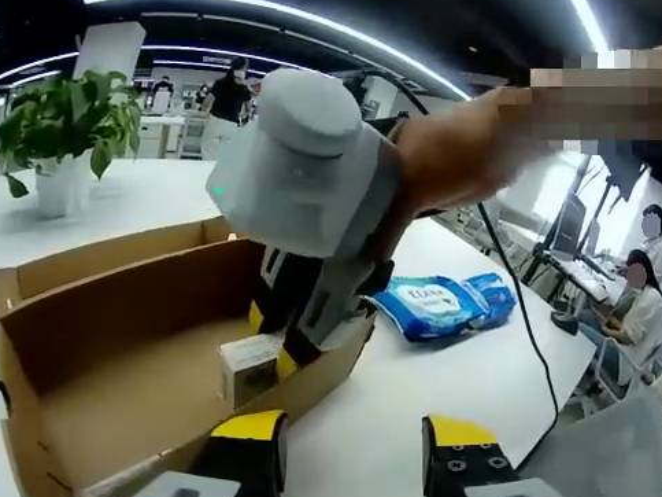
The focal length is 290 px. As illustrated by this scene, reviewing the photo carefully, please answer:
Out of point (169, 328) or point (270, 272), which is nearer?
point (270, 272)

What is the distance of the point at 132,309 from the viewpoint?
20.7 cm

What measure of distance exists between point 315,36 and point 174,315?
17.533 feet

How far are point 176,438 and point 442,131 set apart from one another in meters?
0.265

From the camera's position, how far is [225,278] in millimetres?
288

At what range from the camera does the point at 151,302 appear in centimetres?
22.3

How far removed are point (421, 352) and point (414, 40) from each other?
15.311 feet

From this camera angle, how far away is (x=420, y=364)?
0.315 metres

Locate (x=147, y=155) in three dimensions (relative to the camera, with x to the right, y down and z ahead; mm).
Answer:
(-1931, -1017, 2483)

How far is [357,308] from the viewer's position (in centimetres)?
16.3

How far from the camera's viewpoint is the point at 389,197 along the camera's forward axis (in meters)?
0.134

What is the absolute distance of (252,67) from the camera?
514.9 cm

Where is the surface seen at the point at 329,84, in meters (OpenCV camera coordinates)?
(-0.002, -0.062, 0.096)

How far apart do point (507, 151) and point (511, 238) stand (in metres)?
2.291

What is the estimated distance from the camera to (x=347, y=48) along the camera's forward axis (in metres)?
4.300

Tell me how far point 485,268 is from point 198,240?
717 mm

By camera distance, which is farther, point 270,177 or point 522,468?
point 522,468

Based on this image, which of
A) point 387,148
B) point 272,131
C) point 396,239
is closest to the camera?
point 272,131

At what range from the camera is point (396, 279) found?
0.423 meters

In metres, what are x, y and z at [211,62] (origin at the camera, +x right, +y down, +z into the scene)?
(-2.569, -3.972, 4.810)

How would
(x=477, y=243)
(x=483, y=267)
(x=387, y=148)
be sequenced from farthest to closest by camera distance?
(x=477, y=243) → (x=483, y=267) → (x=387, y=148)

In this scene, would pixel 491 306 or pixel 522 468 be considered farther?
pixel 491 306

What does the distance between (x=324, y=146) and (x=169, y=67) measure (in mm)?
6797
